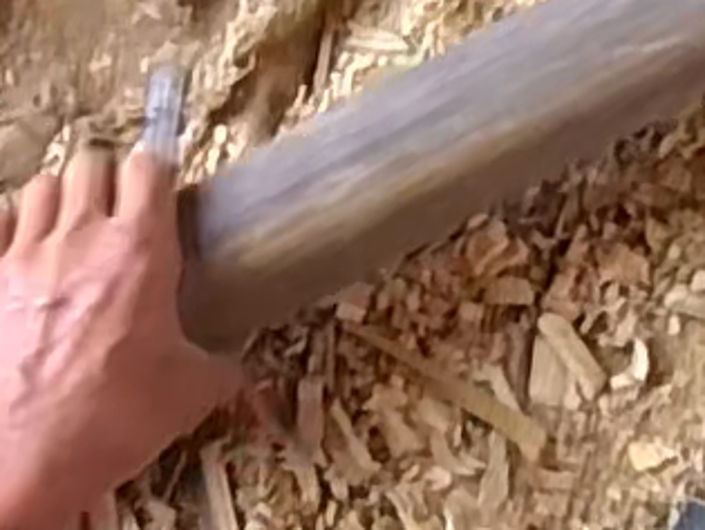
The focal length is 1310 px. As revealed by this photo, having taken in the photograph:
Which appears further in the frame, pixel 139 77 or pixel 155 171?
pixel 139 77

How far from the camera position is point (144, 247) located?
1.660ft

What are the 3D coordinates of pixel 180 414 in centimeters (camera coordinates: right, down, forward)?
(-7.0, 6.1, 52.7)

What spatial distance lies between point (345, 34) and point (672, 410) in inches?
9.46

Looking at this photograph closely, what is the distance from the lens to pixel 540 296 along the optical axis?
0.629 metres

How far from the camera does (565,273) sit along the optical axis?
631mm

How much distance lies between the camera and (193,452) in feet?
1.987

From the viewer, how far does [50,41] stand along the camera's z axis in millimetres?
628

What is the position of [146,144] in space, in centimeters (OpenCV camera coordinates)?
(-9.9, -5.8, 62.6)

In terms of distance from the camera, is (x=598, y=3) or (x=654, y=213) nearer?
(x=598, y=3)

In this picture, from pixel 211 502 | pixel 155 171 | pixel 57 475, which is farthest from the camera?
pixel 211 502

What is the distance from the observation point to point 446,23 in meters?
0.629

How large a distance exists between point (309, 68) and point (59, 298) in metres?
0.196

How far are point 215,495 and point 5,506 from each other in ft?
0.526

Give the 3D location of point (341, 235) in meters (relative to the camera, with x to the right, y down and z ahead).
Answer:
(-0.005, -0.012, 0.543)

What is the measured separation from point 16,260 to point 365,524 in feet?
0.697

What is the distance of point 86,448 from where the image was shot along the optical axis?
481mm

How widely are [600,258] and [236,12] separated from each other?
212 millimetres

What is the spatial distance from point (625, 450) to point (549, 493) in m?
0.043

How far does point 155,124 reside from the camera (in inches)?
24.71

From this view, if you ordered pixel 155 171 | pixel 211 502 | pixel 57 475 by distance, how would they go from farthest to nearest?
pixel 211 502 > pixel 155 171 > pixel 57 475

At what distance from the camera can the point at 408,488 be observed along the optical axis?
61.6cm

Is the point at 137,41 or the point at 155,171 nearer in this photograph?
the point at 155,171
